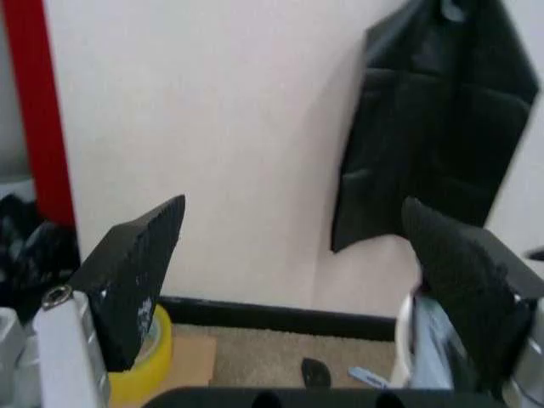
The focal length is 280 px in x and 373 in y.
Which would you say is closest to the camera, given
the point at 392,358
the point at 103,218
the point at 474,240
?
the point at 474,240

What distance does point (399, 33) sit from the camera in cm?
40.5

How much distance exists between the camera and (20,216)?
0.658 meters

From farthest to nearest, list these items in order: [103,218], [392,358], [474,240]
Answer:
[392,358], [103,218], [474,240]

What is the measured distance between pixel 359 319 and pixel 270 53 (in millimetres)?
480

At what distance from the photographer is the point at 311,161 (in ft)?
1.687

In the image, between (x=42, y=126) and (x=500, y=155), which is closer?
(x=500, y=155)

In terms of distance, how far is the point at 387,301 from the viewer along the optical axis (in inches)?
25.11

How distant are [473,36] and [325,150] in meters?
0.256

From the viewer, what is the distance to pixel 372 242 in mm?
582

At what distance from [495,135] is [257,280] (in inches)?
18.61

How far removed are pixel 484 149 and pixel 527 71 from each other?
0.098 metres

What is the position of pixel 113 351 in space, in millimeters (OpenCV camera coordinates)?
(-45, 31, 77)

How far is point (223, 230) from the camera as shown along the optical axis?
55.1 cm

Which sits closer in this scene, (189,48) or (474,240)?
(474,240)

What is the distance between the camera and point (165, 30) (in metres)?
0.428

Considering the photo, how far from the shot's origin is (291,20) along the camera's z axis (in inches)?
17.11

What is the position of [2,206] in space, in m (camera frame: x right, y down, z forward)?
(-0.657, 0.001, 0.658)

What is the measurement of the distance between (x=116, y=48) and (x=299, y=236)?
406mm

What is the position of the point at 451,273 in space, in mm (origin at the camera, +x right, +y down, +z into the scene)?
(62, 18, 95)

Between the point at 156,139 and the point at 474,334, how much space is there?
49.3 centimetres

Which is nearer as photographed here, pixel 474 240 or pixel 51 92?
pixel 474 240

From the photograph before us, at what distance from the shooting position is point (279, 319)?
629 mm
